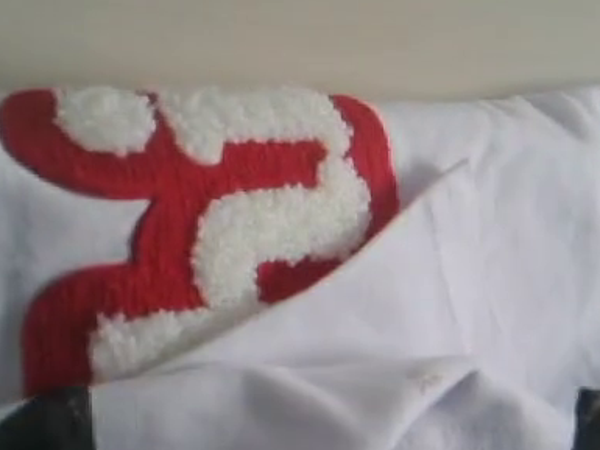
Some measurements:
> What's the length of the vector from the red logo at (201, 218) to the white T-shirt at (349, 444)?
A) 2.8 cm
B) 11.7 cm
C) 5.7 cm
D) 24.1 cm
C
> Between the surface at (423, 190) and the surface at (240, 14), how far is it?
A) 64.8 cm
B) 31.4 cm
C) 15.2 cm
D) 7.4 cm
D
> Range to the surface at (180, 119)?
A) 16.5 cm
B) 34.4 cm
A
> The red logo at (201, 218) or the surface at (240, 14), which one's closer?
A) the surface at (240, 14)
B) the red logo at (201, 218)
B
